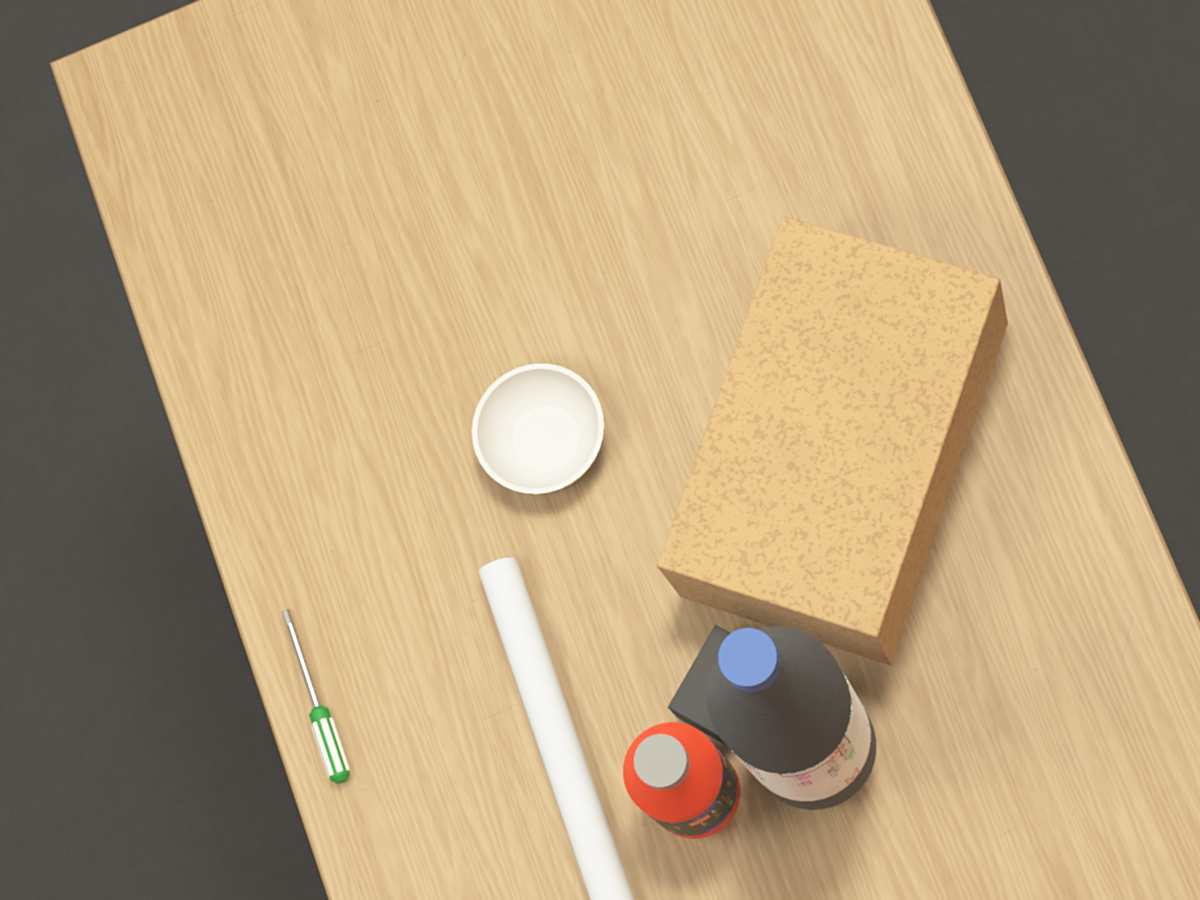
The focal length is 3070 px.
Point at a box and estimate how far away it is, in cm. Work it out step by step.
Location: (835, 438)
Edges: (718, 396), (954, 477)
Apparent size = sqrt((954 - 718)**2 + (477 - 396)**2) = 250 px
Real size ~ 15.2 cm
Distance from the camera = focal length * real size / apparent size = 3070 * 15.2 / 250 = 186.7 cm
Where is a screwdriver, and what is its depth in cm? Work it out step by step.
Location: (320, 716)
Edges: (285, 609), (341, 782)
Apparent size = sqrt((341 - 285)**2 + (782 - 609)**2) = 182 px
Real size ~ 11.6 cm
Distance from the camera = focal length * real size / apparent size = 3070 * 11.6 / 182 = 195.7 cm
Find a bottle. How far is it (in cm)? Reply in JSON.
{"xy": [681, 780], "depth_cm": 173.4}
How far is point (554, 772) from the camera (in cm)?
184.8
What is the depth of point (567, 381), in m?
1.91
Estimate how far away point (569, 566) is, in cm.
190.2
